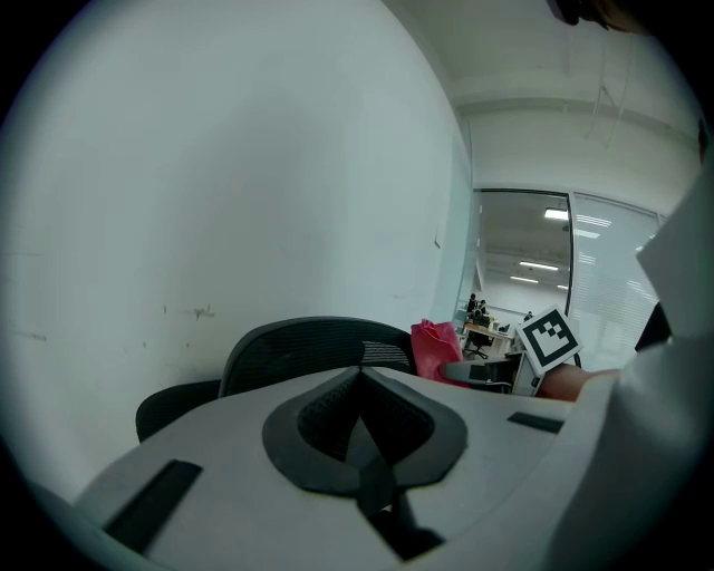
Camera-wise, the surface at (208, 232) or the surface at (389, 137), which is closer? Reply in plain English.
Depth-wise, of the surface at (208, 232) and the surface at (389, 137), the nearer is the surface at (208, 232).

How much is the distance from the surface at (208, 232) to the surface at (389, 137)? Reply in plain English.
Between the surface at (208, 232) and the surface at (389, 137), the distance is 51.2 cm.

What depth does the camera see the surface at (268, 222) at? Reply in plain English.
The depth of the surface at (268, 222) is 22.8 cm.

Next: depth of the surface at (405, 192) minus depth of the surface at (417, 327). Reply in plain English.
The range offset of the surface at (405, 192) beyond the surface at (417, 327) is 23.6 cm.

